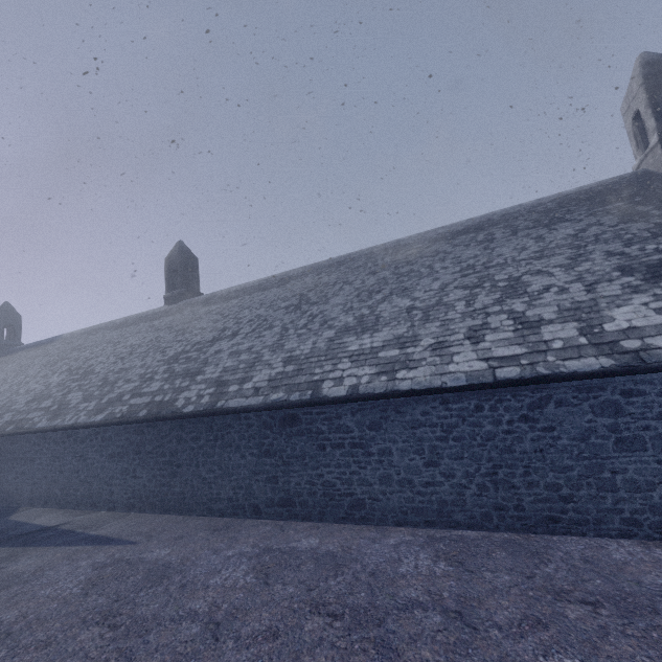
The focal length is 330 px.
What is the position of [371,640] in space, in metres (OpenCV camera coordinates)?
(0.50, 3.81, 4.12)

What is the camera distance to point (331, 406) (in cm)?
818

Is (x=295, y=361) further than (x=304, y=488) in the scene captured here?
Yes

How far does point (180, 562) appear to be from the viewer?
22.3 feet

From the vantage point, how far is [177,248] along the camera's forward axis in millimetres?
20715

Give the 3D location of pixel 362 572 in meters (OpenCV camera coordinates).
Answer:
(0.53, 4.06, 5.63)

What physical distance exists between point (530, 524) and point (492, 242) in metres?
8.39

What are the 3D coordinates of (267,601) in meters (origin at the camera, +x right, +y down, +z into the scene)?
(-0.98, 4.16, 5.15)

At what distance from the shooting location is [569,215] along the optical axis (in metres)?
10.6

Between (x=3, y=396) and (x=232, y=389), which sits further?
(x=3, y=396)

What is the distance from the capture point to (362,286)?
40.2 feet

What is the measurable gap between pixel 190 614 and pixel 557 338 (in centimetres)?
813

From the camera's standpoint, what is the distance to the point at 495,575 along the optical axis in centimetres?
511

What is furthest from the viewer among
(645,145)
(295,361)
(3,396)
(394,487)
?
(3,396)

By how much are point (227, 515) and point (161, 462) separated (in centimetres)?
282

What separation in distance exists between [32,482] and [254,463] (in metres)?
10.4

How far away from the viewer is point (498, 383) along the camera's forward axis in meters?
6.56

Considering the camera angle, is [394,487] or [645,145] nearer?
[394,487]

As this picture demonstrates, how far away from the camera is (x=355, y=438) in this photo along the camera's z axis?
782 centimetres

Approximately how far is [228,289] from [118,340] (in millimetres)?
6799

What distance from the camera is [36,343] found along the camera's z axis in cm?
2526

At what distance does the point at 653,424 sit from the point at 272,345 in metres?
9.27

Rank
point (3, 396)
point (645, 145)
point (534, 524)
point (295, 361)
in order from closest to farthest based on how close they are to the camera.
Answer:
1. point (534, 524)
2. point (295, 361)
3. point (645, 145)
4. point (3, 396)
